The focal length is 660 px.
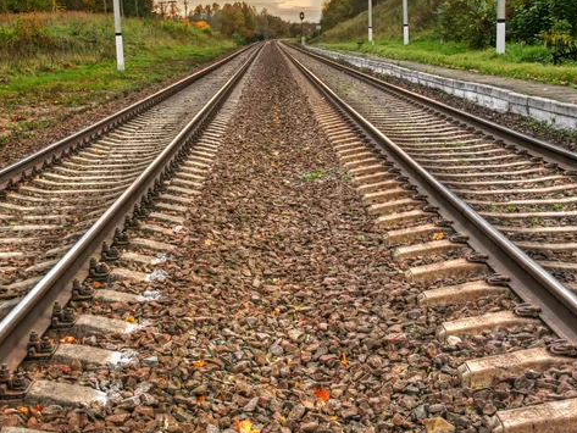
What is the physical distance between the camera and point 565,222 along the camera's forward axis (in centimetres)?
572

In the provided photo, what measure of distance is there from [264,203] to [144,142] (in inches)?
163

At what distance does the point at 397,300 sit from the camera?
4447 mm

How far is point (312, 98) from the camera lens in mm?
16288

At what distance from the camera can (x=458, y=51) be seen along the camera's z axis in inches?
1192

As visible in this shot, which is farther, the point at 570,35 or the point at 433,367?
the point at 570,35

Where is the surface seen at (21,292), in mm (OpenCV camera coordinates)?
(-1790, 507, 4355)

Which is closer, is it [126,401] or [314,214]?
[126,401]

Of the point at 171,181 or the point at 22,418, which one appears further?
the point at 171,181

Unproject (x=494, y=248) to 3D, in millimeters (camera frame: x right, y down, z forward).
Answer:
(1479, 227, 4782)

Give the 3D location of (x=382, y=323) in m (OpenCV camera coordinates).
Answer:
(0.59, 0.67, 4.17)

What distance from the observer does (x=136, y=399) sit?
128 inches

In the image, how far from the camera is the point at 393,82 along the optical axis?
69.8ft

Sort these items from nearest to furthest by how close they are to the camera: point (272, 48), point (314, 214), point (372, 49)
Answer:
point (314, 214) → point (372, 49) → point (272, 48)

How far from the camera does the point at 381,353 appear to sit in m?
3.82

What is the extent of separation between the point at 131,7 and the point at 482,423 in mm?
79620

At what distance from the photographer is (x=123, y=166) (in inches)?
338

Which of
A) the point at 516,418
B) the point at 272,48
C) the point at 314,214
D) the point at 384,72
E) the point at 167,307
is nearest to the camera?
the point at 516,418

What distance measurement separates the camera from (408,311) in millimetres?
4265

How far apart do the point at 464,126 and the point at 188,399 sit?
8.65m

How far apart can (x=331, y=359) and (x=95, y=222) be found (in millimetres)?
2569

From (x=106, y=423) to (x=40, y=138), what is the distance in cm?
894

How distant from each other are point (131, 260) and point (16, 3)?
73567 millimetres
